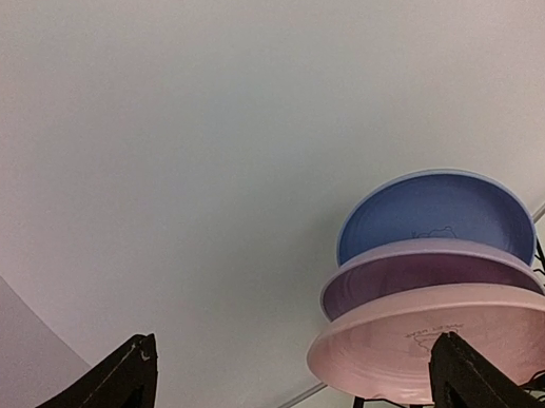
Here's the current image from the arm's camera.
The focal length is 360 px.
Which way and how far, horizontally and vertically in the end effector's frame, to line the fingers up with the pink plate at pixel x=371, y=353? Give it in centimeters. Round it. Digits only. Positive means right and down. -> +6, +14
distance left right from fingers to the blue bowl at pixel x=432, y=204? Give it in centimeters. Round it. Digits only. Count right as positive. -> +12
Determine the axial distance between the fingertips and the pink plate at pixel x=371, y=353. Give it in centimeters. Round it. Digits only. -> 10
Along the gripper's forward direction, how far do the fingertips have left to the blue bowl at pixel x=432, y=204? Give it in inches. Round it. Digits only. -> 8
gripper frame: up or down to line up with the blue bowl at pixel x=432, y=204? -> down
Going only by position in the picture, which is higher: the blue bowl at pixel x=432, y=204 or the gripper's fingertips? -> the blue bowl at pixel x=432, y=204
